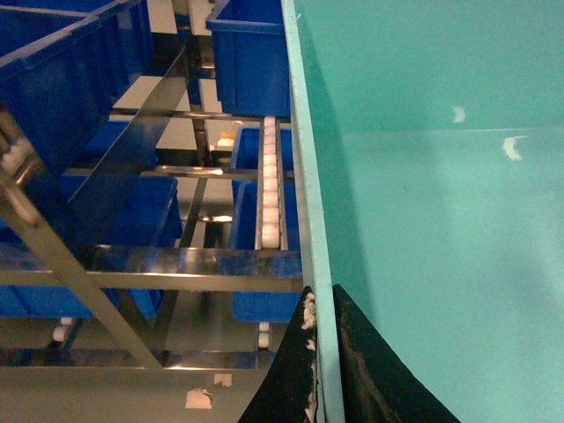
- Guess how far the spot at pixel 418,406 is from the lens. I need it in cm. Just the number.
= 6.2
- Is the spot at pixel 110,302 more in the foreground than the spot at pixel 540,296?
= No
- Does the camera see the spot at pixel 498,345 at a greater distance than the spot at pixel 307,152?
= Yes
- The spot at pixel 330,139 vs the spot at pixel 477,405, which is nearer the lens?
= spot at pixel 477,405
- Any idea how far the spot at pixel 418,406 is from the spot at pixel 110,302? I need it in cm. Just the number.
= 46.0
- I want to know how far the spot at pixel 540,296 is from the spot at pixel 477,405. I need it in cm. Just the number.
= 6.8
